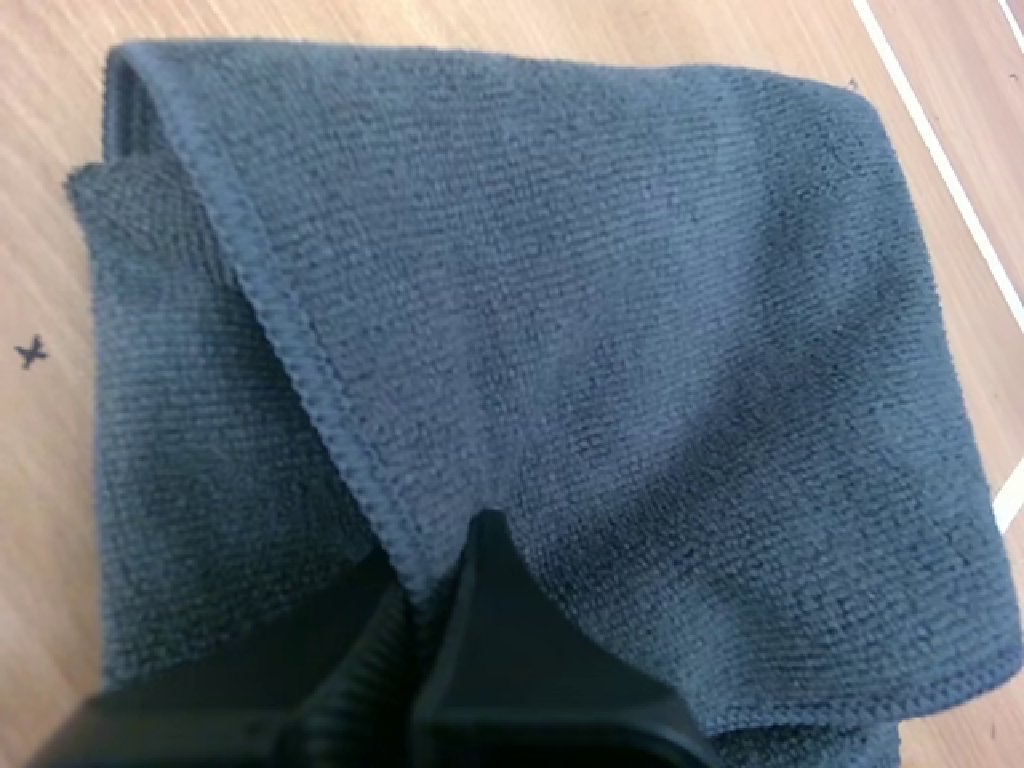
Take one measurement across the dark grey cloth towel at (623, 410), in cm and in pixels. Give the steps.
Physical size ~ 17.6 cm
Edges: (97, 378), (971, 432)
Apparent size = sqrt((971 - 97)**2 + (432 - 378)**2) = 876 px
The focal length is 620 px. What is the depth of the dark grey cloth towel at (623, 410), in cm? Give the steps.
Depth = focal length * physical size / apparent size = 620 * 17.6 / 876 = 12.5 cm
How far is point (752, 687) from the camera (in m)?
0.12
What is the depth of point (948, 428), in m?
0.14
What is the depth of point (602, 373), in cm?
13.0
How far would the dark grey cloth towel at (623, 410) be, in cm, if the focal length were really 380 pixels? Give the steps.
Depth = focal length * physical size / apparent size = 380 * 17.6 / 876 = 7.6 cm
